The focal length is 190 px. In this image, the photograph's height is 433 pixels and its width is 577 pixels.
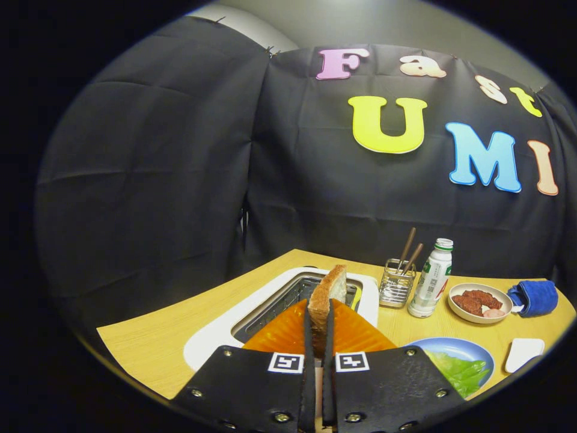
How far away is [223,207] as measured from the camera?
72.0 centimetres

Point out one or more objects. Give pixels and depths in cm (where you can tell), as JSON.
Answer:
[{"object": "blue cloth", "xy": [534, 297]}, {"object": "white bottle", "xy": [433, 279], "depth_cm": 26.8}, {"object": "wooden table", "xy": [154, 349]}, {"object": "small white dish", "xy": [525, 353]}, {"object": "white toaster", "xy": [214, 337], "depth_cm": 11.6}, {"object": "blue plate", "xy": [473, 349]}]

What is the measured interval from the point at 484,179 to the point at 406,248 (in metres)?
0.47

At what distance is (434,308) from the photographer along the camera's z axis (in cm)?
27.1

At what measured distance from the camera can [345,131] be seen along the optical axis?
0.64 meters

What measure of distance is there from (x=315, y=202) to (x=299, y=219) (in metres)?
0.10

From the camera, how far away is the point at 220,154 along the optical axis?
0.66 m

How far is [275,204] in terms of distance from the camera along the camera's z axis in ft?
2.60

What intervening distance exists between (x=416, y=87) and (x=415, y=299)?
0.88 m

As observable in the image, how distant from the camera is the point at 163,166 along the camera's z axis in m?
0.49

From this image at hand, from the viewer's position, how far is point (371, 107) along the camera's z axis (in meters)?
0.58

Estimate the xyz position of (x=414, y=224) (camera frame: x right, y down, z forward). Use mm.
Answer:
(419, 28, 550)

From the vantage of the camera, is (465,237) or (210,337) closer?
(210,337)

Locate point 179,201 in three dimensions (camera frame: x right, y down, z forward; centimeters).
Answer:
(-36.5, -5.5, 56.4)

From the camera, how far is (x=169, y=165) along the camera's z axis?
1.666 feet

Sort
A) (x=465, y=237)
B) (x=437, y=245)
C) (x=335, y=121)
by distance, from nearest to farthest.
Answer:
(x=437, y=245)
(x=465, y=237)
(x=335, y=121)

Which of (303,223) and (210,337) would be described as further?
(303,223)

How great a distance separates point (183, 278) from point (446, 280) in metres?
0.77
